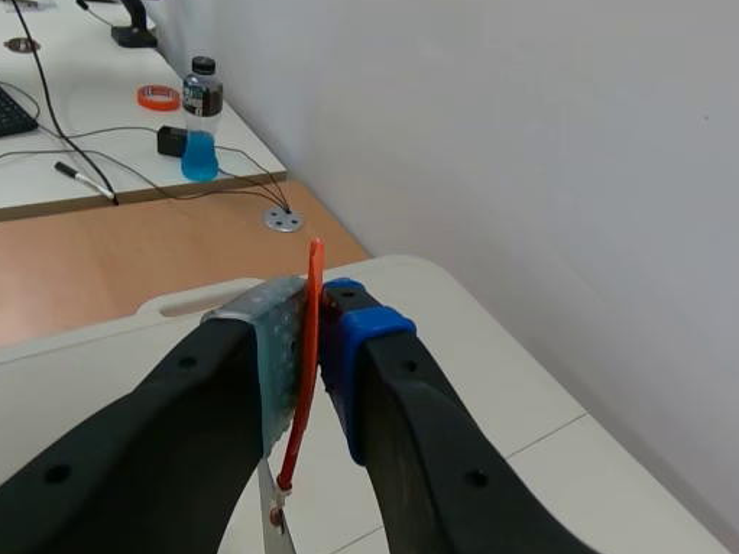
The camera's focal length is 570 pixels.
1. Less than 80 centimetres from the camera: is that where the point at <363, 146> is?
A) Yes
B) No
B
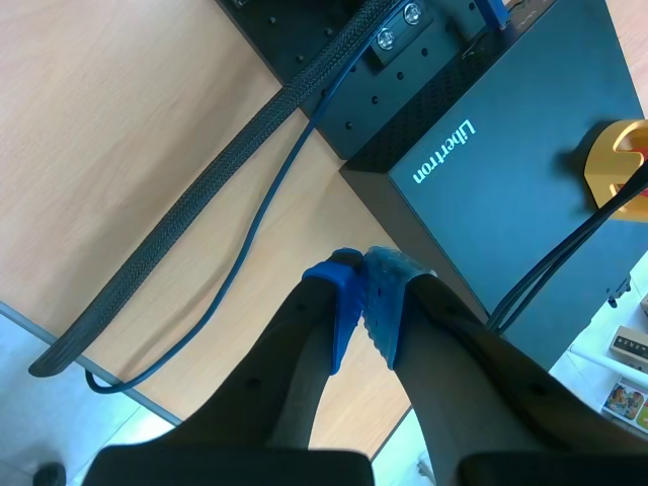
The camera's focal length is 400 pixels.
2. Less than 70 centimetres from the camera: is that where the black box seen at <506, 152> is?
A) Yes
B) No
A
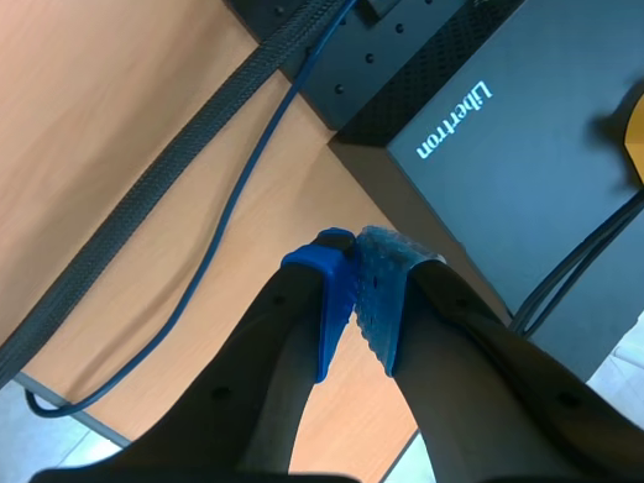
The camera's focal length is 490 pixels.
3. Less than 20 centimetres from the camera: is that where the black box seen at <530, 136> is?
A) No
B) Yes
A
